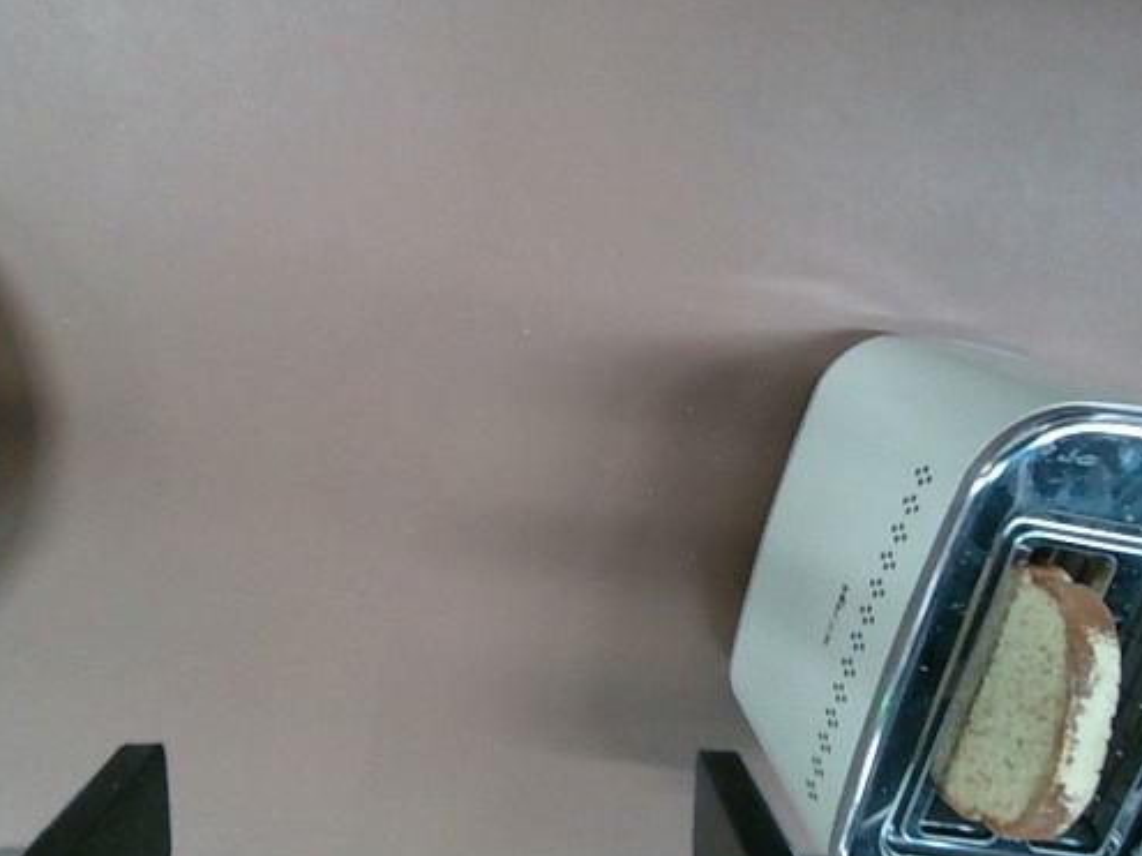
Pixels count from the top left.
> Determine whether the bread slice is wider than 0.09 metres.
No.
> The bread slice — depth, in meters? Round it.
0.33 metres.
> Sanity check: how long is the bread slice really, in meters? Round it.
0.10 metres.
